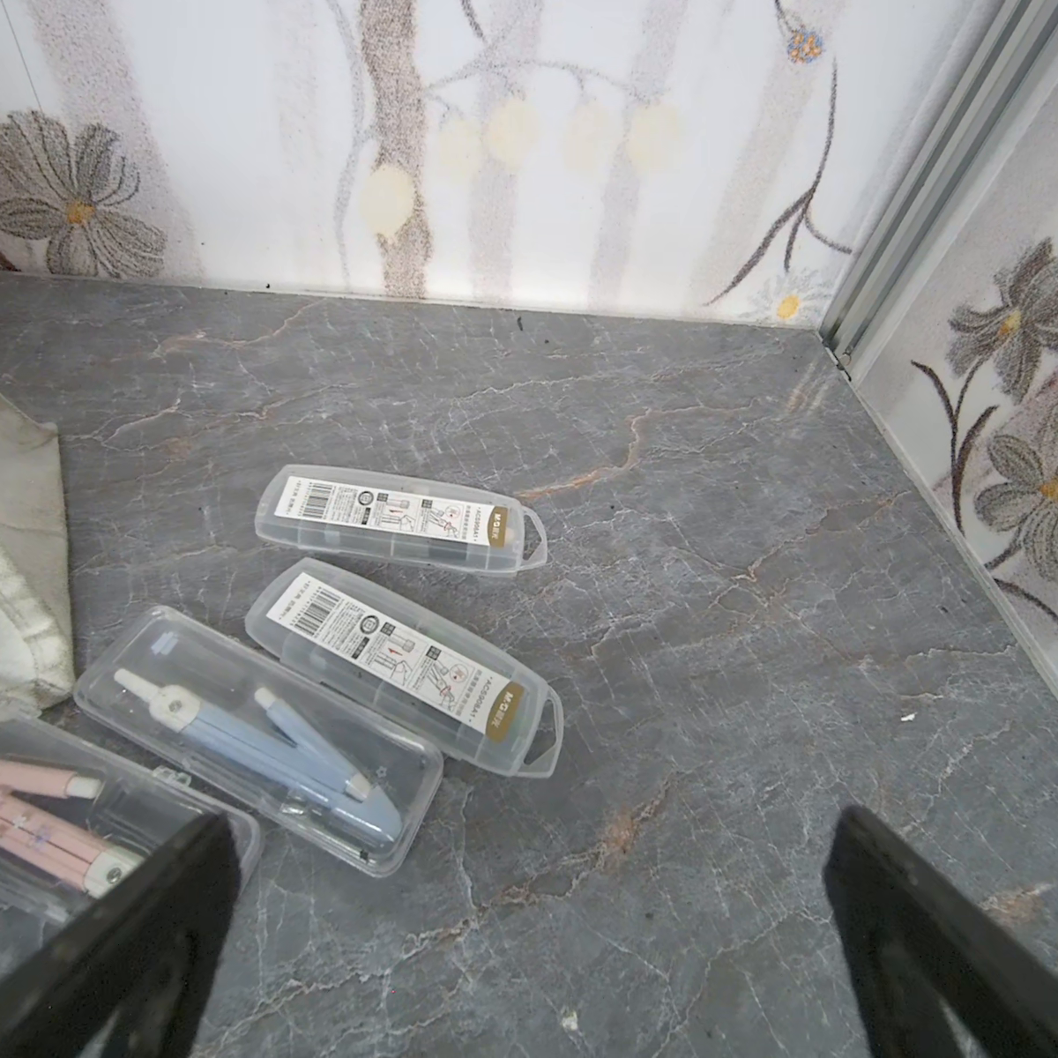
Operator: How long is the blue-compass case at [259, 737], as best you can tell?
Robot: 14.5 cm
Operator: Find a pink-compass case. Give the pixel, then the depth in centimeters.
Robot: [30, 805], 20.4 cm
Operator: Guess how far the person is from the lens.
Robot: not in the image
